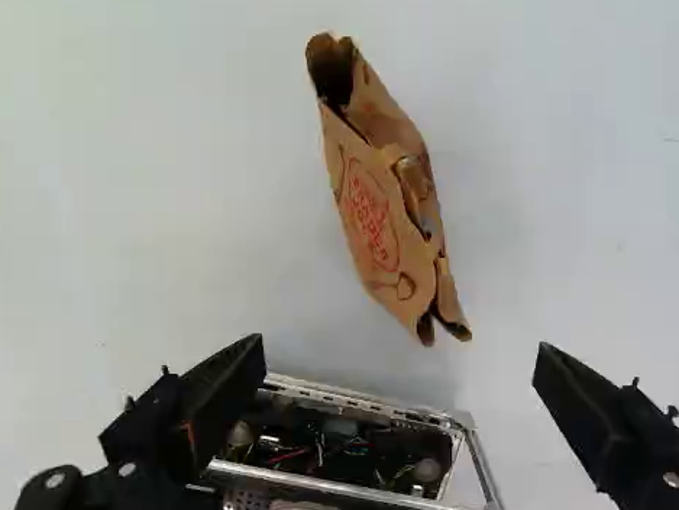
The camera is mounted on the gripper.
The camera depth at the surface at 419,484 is 648 millimetres.
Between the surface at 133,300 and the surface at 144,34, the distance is 535 millimetres.
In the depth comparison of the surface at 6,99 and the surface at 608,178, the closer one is the surface at 608,178.
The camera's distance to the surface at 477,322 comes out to 729 millimetres.
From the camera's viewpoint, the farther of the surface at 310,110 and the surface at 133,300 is the surface at 133,300.
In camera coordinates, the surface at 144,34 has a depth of 742 millimetres.
